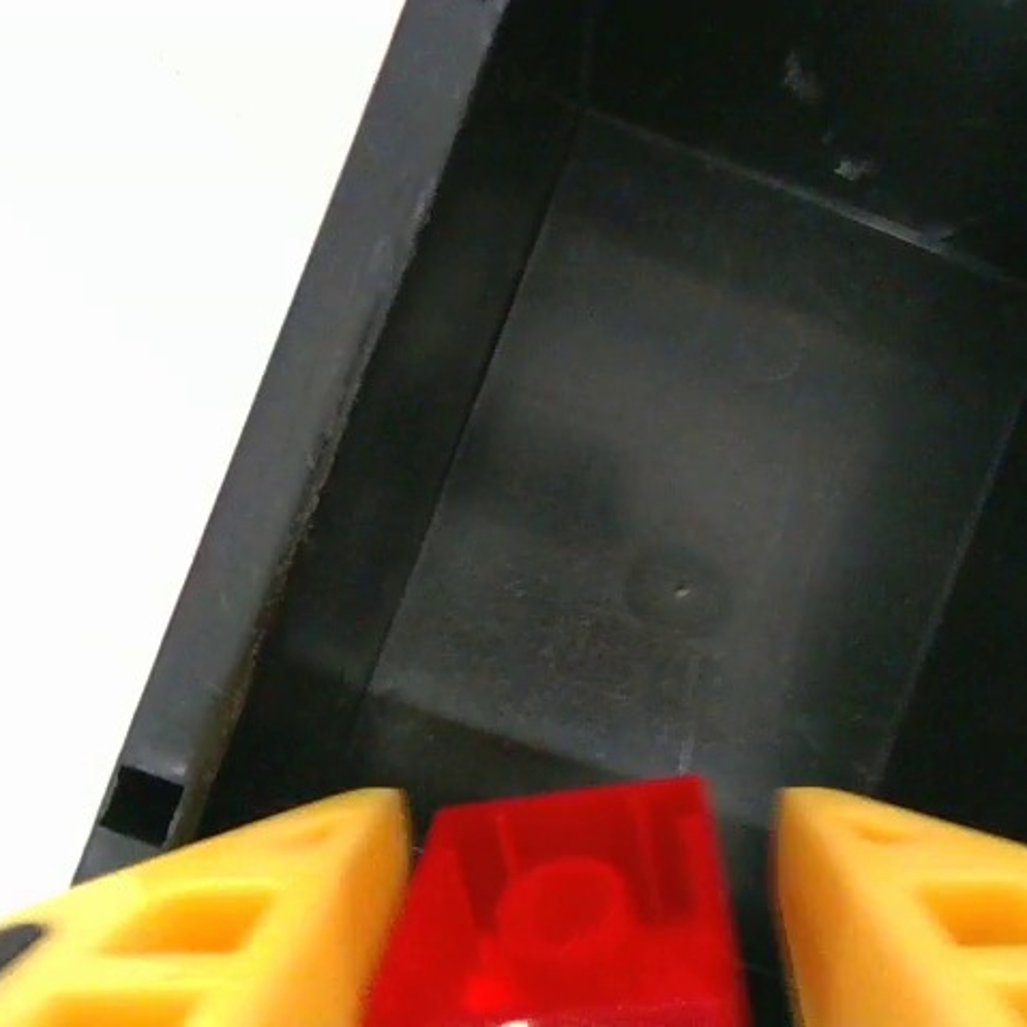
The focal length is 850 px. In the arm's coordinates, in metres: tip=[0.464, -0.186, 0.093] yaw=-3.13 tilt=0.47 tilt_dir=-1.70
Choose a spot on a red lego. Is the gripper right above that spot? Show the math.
Red lego: pixel (569, 908)
Where the gripper would land: (590, 833)
Gap right in the image ~ -0.003 m
Gap up in the image ~ -0.003 m
Image right, in the arm's axes = (cos(yaw), sin(yaw)) = (cos(-3.13), sin(-3.13)) = (-1.000, -0.012)
Image up, in the arm's axes = (-sin(yaw), cos(yaw)) = (0.012, -1.000)
Move = gap right * image right + gap up * image up = -0.003 * (-1.000, -0.012) + (-0.003) * (0.012, -1.000) = (0.003, 0.003) m
New position = tip + move = (0.464, -0.186) + (0.003, 0.003) = (0.467, -0.183) m
Distance to move = sqrt(0.003**2 + 0.003**2) = 0.004 m
Lined up (within 0.02 m)? 0.004 < 0.02, so yes
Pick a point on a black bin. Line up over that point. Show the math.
Black bin: pixel (770, 404)
Where the gripper would land: (590, 833)
Gap right in the image ~ 0.040 m
Gap up in the image ~ 0.057 m
Image right, in the arm's axes = (cos(yaw), sin(yaw)) = (cos(-3.13), sin(-3.13)) = (-1.000, -0.012)
Image up, in the arm's axes = (-sin(yaw), cos(yaw)) = (0.012, -1.000)
Move = gap right * image right + gap up * image up = 0.040 * (-1.000, -0.012) + 0.057 * (0.012, -1.000) = (-0.039, -0.057) m
New position = tip + move = (0.464, -0.186) + (-0.039, -0.057) = (0.425, -0.243) m
Distance to move = sqrt((-0.039)**2 + (-0.057)**2) = 0.069 m
Lined up already (within 0.02 m)? 0.069 >= 0.02, so no
